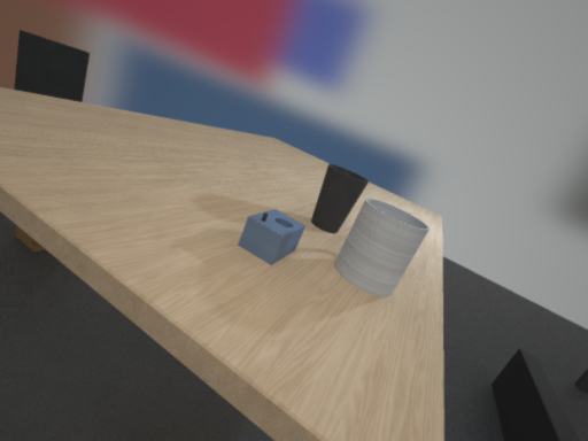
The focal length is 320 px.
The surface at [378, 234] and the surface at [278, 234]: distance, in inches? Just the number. 5.0
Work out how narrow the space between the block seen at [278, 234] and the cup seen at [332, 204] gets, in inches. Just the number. 5.3
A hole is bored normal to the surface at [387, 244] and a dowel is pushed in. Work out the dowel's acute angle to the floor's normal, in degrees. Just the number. 90
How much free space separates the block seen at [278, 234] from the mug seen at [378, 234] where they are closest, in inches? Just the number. 2.4
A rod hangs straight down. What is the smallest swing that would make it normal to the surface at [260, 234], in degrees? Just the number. 90
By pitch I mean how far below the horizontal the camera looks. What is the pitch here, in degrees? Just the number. 18
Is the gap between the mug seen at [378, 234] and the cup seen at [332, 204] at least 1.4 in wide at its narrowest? Yes.
